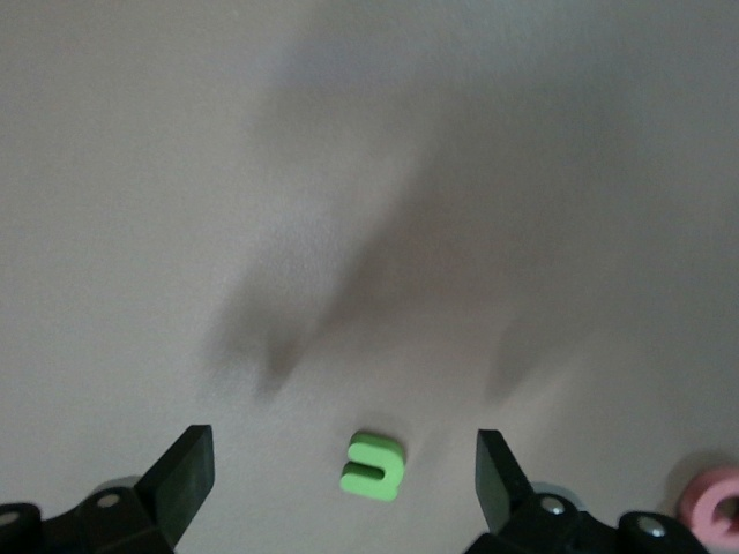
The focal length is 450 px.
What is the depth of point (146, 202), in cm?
17.3
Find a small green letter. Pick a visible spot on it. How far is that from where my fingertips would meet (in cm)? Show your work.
Where the fingertips would meet: at (345, 451), depth ≈ 16.4 cm
Small green letter: at (373, 473), depth ≈ 18.4 cm
Forward = object depth - fingertip depth = 18.4 - 16.4 = 2.0 cm
Right of the fingertips ≈ 1.0 cm
Down from the fingertips ≈ 1.7 cm
Straight-line distance = √(forward² + right² + down²) = √(2.0² + 1.0² + 1.7²) = 2.8 cm
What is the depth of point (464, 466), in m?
0.19
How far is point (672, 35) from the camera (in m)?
0.15
